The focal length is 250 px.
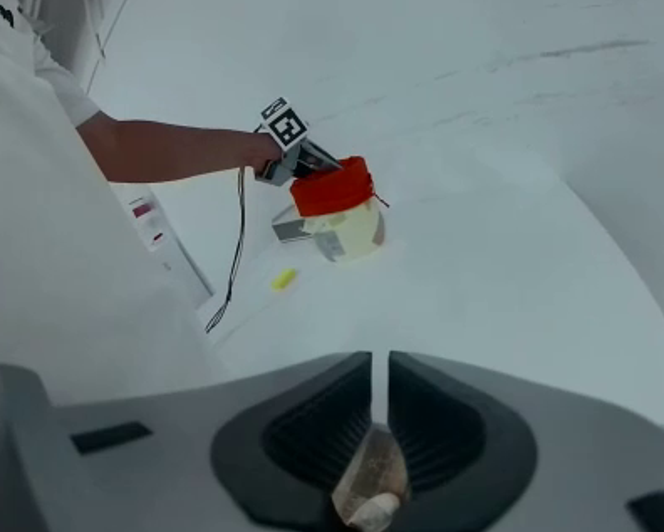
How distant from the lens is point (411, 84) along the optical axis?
0.514 meters

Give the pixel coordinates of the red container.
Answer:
(334, 190)

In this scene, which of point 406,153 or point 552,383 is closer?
point 552,383

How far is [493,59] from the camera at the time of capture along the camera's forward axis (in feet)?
1.274

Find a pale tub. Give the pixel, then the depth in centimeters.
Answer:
(344, 237), 53.3 centimeters

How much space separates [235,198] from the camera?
1034 mm

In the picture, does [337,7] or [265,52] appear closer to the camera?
[337,7]

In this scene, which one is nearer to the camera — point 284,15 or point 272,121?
point 272,121

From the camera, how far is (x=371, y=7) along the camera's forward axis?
1.416 feet

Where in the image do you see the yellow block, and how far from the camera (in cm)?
(284, 279), 59.1 cm

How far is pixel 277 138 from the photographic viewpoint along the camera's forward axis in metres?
0.431

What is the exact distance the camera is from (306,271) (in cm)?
60.2

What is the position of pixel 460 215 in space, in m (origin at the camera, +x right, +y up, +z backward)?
(0.288, 0.110, -0.517)

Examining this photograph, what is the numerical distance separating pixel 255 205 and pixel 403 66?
2.411 feet

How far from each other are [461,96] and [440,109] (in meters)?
0.064

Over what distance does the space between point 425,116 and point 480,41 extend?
0.758ft

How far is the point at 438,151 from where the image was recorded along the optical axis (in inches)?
23.18

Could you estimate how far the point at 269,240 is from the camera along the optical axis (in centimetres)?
108.1

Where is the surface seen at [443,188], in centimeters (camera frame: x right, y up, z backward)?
(31.0, 21.5, -64.5)

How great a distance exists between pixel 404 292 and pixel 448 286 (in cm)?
7.0
